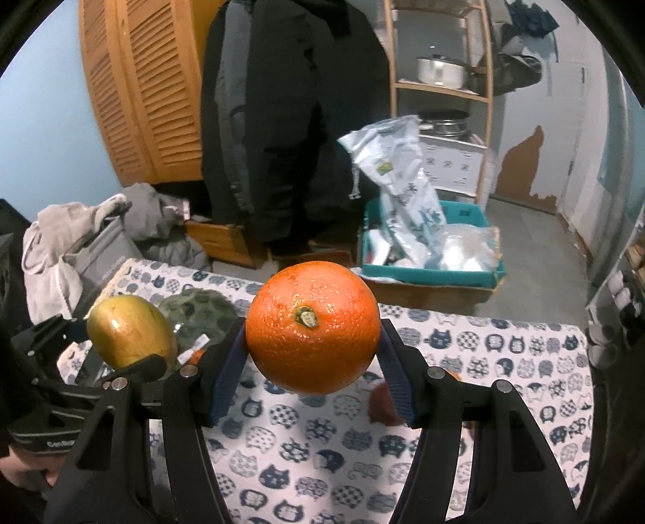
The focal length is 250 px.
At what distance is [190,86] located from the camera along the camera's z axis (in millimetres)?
533

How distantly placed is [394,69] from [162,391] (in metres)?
0.769

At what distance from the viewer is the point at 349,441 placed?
0.266 metres

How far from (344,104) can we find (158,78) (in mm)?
622

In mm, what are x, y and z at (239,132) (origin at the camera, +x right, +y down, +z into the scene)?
(-175, -310, 526)

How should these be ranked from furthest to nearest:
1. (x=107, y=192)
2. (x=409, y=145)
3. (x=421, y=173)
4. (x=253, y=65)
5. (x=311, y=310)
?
(x=107, y=192), (x=421, y=173), (x=409, y=145), (x=253, y=65), (x=311, y=310)

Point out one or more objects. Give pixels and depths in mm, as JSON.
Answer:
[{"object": "mango", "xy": [131, 332], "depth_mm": 126}, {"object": "plate", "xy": [198, 315], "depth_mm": 455}]

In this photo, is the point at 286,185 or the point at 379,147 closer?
the point at 379,147

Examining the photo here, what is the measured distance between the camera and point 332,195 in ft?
2.093

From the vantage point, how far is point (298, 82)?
0.445 metres

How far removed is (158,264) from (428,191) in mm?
729

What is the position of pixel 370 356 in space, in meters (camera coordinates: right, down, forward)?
(0.024, 0.039, 0.095)

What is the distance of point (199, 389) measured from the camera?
65mm

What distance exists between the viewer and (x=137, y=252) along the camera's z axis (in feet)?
2.086

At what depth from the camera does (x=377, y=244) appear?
23.71 inches

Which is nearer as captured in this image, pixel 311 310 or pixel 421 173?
pixel 311 310

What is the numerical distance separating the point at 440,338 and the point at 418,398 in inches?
13.74

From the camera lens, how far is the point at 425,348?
35.0 cm
